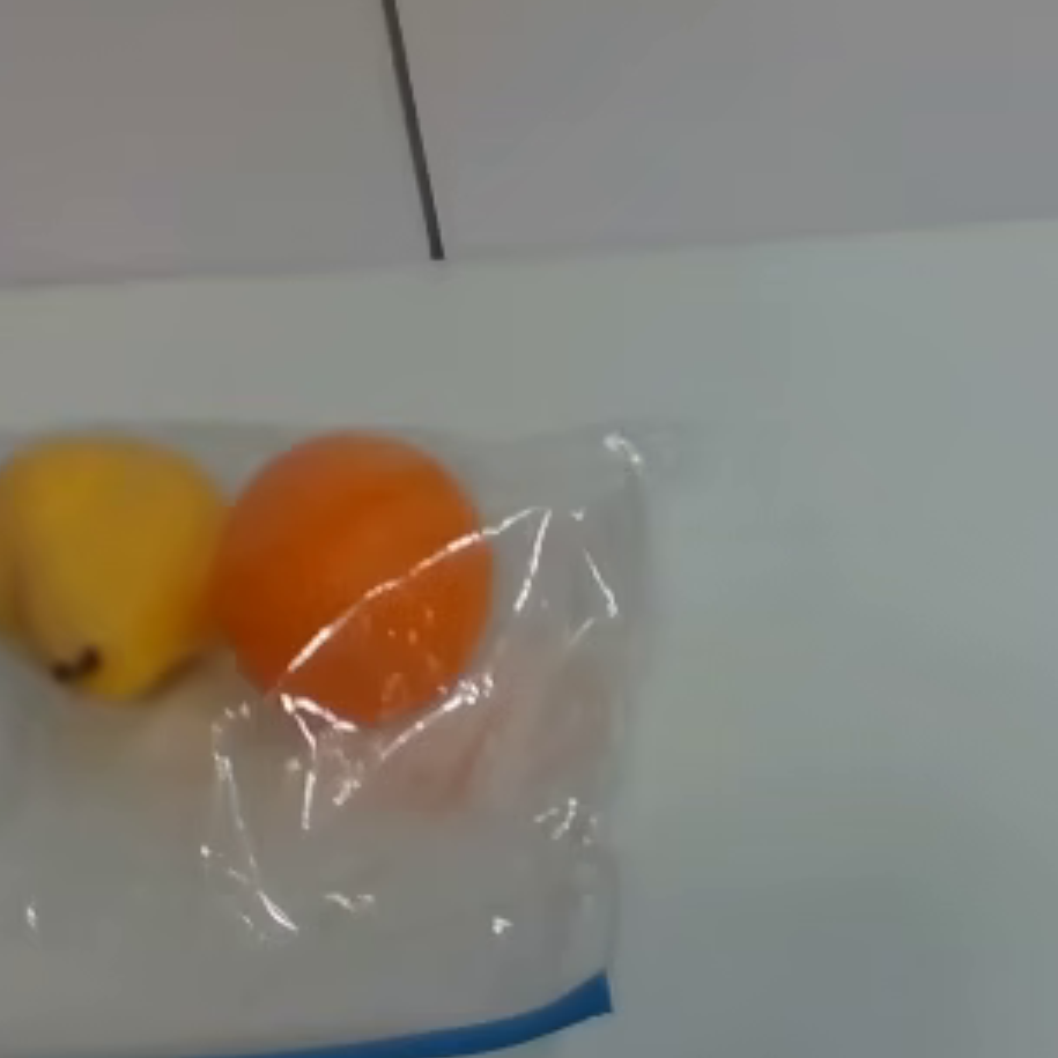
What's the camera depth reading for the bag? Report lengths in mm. 531
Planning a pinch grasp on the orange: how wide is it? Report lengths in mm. 74
